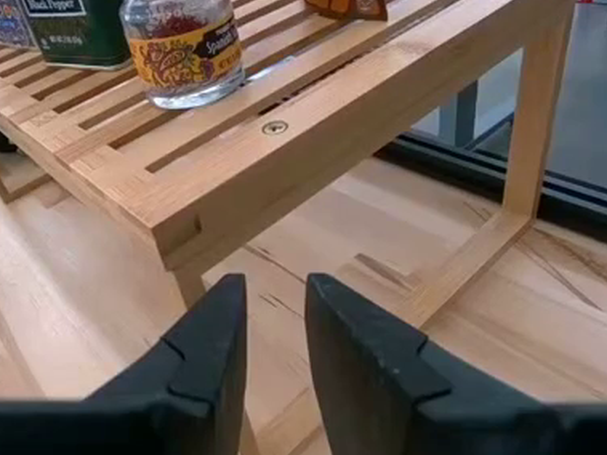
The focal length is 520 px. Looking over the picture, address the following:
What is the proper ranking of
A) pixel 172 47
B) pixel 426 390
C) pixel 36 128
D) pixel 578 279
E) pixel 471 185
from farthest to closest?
pixel 471 185, pixel 578 279, pixel 36 128, pixel 172 47, pixel 426 390

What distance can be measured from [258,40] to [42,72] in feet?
0.370

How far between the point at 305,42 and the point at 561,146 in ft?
5.932

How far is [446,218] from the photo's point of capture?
1.261ft

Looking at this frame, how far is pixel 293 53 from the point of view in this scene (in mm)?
222

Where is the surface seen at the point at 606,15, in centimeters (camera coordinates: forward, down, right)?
(253.9, -97.4, 136.8)

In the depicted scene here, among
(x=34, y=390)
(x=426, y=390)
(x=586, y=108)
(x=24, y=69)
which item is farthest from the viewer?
(x=586, y=108)

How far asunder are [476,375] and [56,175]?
17.6 cm

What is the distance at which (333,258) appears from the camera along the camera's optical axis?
365 mm

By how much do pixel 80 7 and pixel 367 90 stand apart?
5.22 inches

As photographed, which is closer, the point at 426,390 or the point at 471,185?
the point at 426,390

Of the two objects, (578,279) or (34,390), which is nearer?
(34,390)

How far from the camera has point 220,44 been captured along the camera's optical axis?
0.178 metres

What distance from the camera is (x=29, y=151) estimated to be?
0.687 ft

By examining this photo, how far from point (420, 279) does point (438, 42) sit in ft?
0.574

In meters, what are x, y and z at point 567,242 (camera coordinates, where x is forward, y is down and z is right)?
(0.352, 0.009, 0.164)

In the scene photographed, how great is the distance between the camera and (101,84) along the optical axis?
0.221 m

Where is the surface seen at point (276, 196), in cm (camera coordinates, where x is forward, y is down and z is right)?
(16.8, -1.0, -0.9)

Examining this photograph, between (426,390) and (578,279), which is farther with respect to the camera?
(578,279)

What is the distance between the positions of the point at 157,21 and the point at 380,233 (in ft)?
0.810

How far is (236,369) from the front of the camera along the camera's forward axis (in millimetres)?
82

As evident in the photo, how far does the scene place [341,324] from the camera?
0.278 ft

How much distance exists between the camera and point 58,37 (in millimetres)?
231
